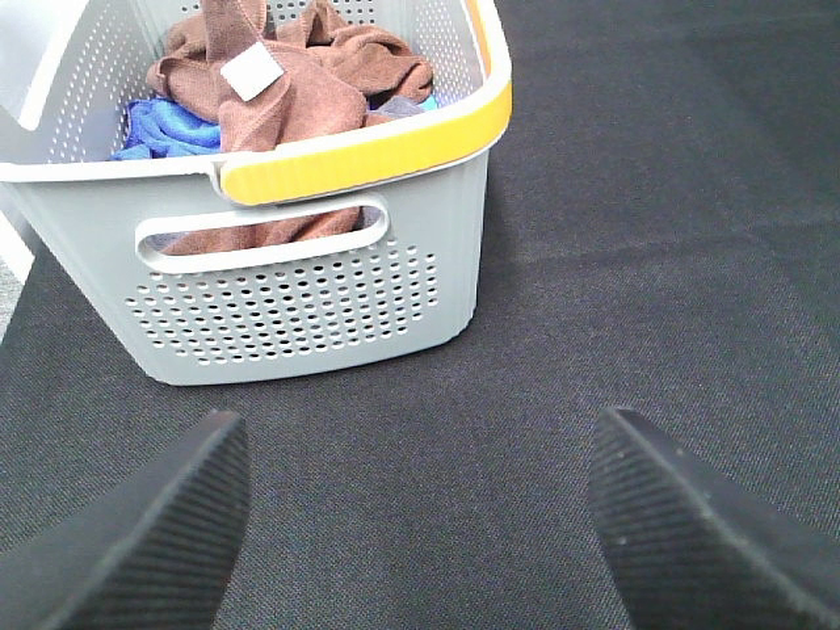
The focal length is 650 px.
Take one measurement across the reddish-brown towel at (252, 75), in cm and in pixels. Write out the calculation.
Real size: about 22.0 cm
Edges: (147, 75), (431, 75)
Apparent size = 431 - 147 = 284 px
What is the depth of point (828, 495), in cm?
36.1
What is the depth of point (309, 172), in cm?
28.1
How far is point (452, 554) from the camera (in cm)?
35.0
